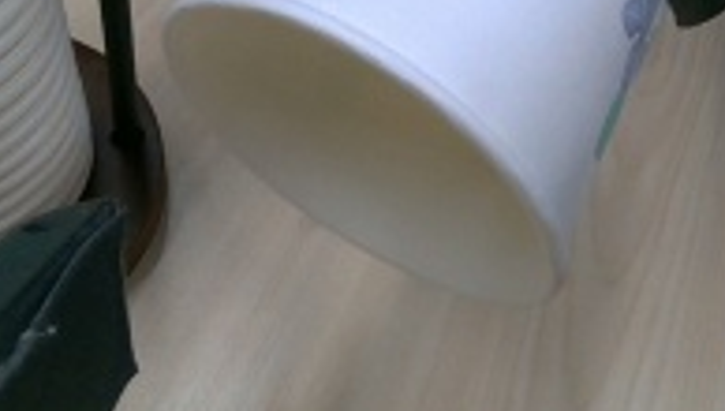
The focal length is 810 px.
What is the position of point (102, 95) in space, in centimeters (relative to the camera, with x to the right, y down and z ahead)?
(-7.0, -3.0, 21.6)

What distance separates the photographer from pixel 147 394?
0.599 ft

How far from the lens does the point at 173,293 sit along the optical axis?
199 mm

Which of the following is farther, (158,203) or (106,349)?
(158,203)

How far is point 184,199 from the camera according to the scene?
0.216 metres

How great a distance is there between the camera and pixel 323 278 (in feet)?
0.684

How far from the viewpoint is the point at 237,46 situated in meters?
0.108

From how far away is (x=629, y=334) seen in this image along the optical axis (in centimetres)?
21.2

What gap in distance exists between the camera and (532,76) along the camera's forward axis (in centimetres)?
9.9

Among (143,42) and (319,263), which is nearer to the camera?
(319,263)

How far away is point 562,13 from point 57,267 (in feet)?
0.223

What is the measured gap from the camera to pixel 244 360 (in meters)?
0.191

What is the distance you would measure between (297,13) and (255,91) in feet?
0.091

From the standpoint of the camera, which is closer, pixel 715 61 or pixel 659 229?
pixel 659 229

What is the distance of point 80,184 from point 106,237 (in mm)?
114

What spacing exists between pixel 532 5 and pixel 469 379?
0.384ft

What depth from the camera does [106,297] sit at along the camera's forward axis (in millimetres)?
88

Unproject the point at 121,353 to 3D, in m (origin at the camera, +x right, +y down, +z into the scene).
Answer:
(-0.028, 0.017, 0.092)

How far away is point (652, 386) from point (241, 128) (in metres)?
0.132

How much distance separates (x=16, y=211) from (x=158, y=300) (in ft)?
0.132

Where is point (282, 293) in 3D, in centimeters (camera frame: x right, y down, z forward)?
(-2.0, 2.2, 20.4)

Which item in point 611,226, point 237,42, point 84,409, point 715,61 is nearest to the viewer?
point 84,409

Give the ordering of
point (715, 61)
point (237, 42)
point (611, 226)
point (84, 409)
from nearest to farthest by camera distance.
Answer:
point (84, 409) → point (237, 42) → point (611, 226) → point (715, 61)
